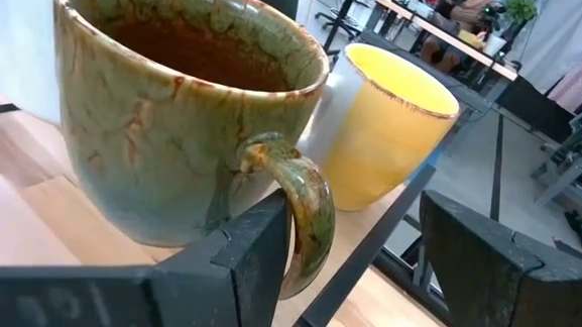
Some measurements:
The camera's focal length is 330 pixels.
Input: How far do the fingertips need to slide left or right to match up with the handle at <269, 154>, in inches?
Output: 1.1 in left, more or less.
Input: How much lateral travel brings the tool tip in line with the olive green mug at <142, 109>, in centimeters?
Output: Looks like 6.4 cm left.
